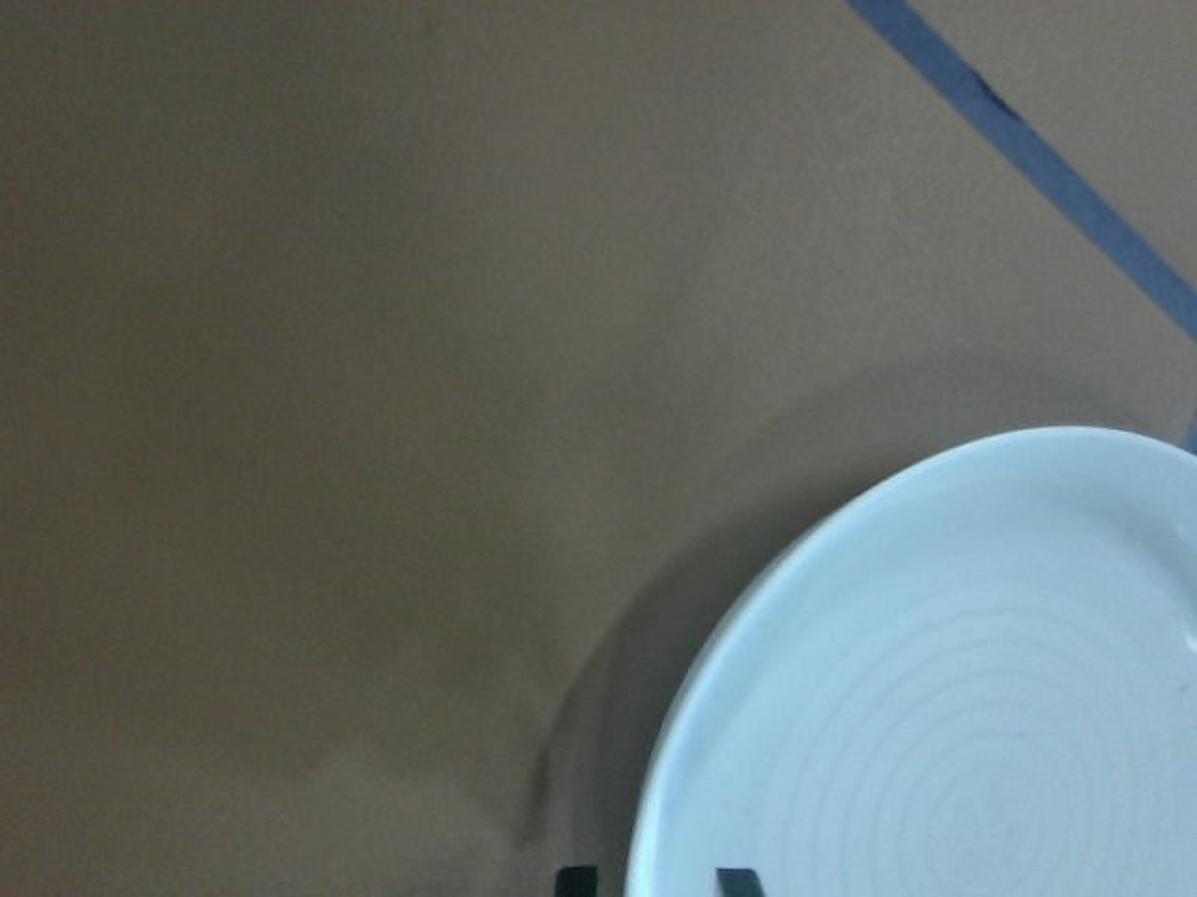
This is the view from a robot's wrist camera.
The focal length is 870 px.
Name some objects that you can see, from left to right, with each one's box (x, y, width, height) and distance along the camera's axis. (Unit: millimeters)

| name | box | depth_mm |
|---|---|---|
| white plate | [627, 428, 570, 469] | 194 |
| blue tape | [847, 0, 350, 340] | 187 |

